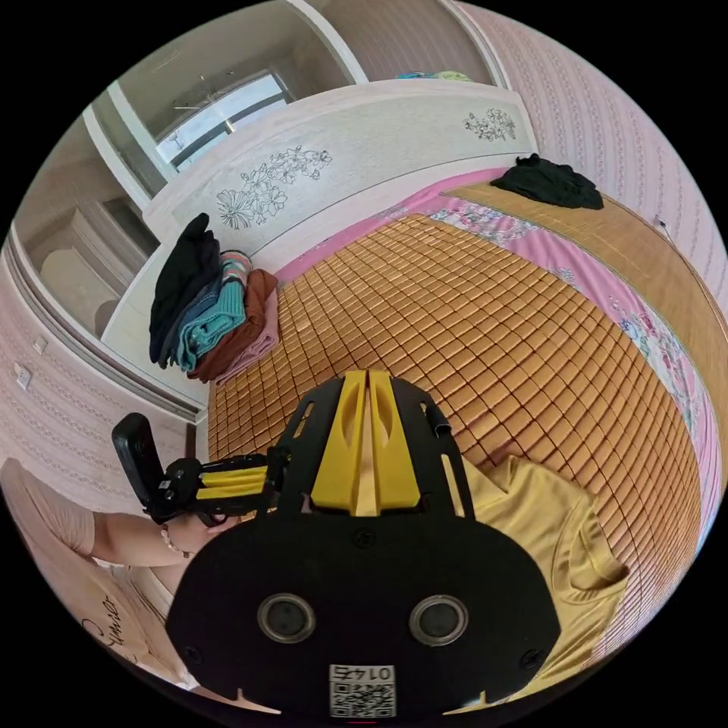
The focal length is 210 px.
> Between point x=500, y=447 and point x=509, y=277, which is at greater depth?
point x=509, y=277
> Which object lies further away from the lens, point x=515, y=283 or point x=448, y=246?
point x=448, y=246
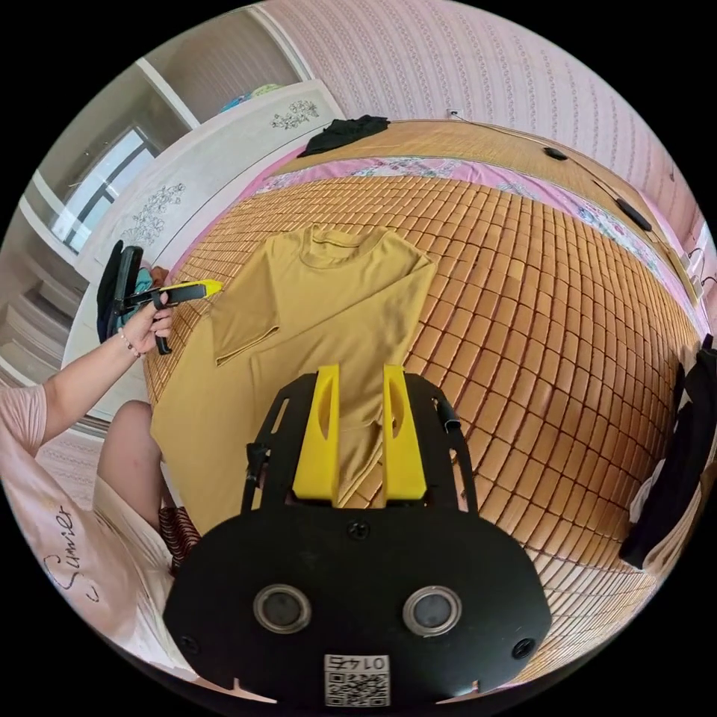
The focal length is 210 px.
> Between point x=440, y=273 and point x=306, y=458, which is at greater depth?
point x=440, y=273
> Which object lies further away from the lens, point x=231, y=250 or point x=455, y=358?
point x=231, y=250
